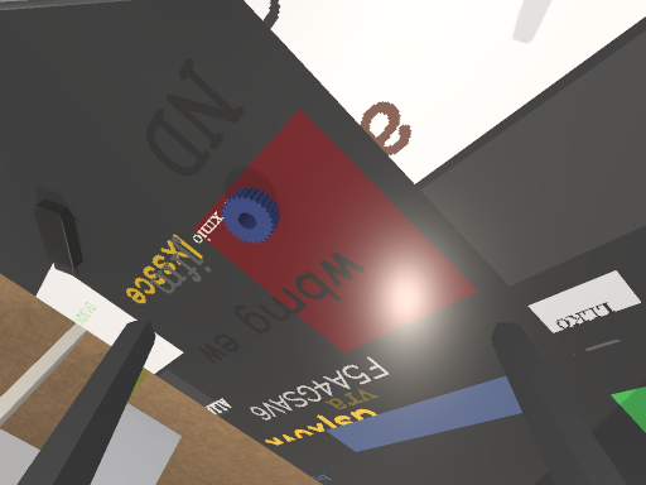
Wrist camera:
(1) What distance separates the spot at [424, 173] from the camera, in meters? Use a full sentence.
Solution: The range from the camera to the spot at [424, 173] is 0.138 meters.
(2) Give me the depth of the spot at [232, 54]. Give it in meters. Use a full sentence.
Solution: In camera coordinates, the spot at [232, 54] has a depth of 0.129 meters.
(3) how far away is the gear seen at [246, 222] from the plug seen at [58, 236]
Give it in meters. Use a full sentence.
Solution: The estimated distance from the gear seen at [246, 222] to the plug seen at [58, 236] is 0.117 meters.
